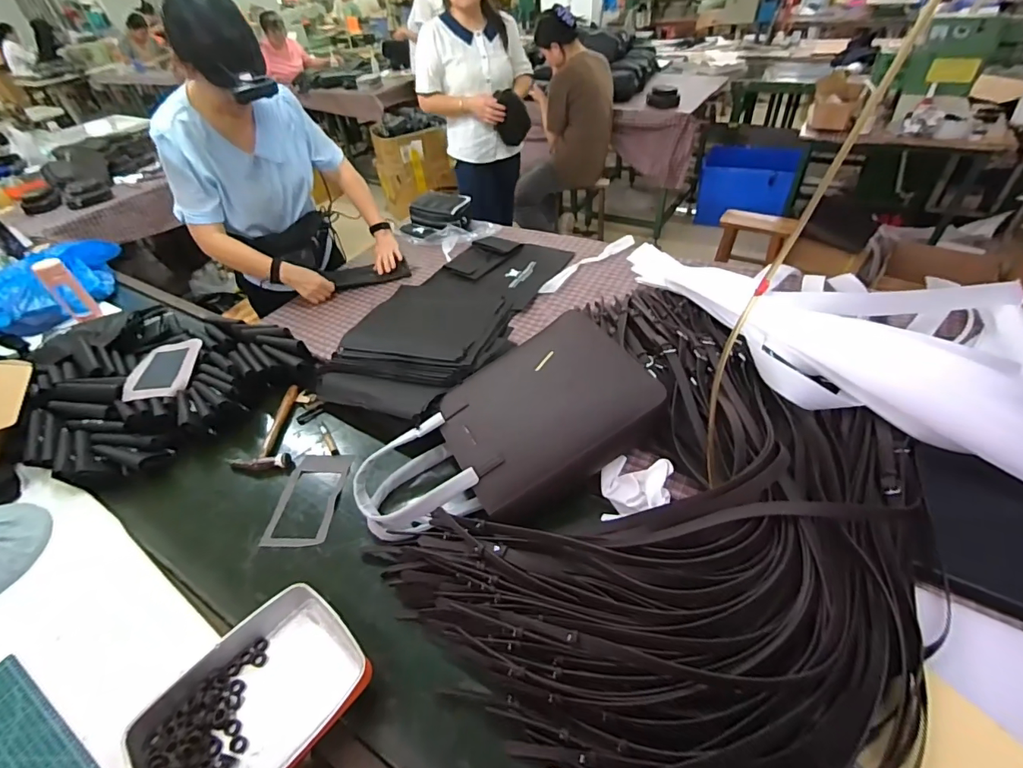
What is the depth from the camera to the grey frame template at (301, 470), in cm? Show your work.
Edges: (259, 546), (352, 457)
Physical size across the view ≈ 25.6 cm
Size in the image = √((352 - 259)² + (546 - 457)²) = 129 px
Focal length ≈ 460 px
Distance from the camera = focal length × physical size / size in the image = 460 × 25.6 / 129 = 91.3 cm
